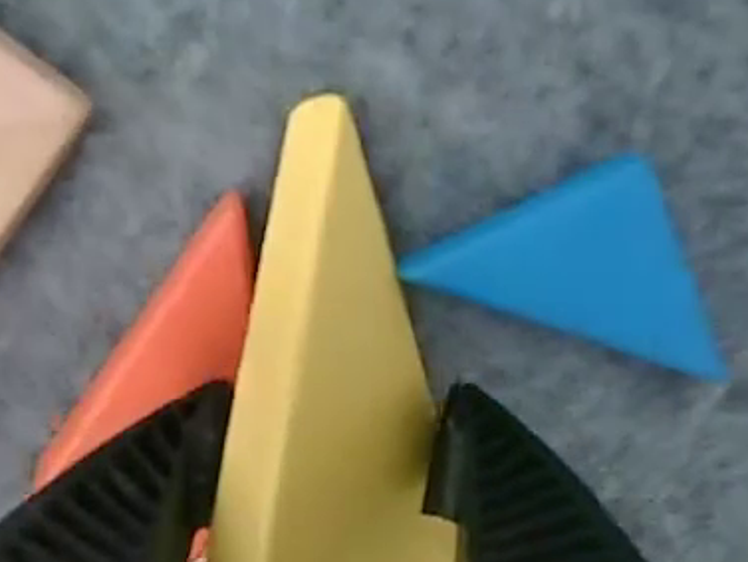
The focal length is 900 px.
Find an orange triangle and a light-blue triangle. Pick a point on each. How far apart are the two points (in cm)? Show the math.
Orange triangle: at (169, 342), depth ≈ 12.1 cm
Light-blue triangle: at (582, 282), depth ≈ 12.0 cm
Gap in the image plane ≈ 5.5 cm
Depth gap = 12.1 − 12.0 = 0.1 cm
Straight-line distance = √(gap in the image plane² + depth gap²) = √(5.5² + 0.1²) = 5.5 cm
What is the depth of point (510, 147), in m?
0.12
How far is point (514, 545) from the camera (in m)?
0.10
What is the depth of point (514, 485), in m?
0.10
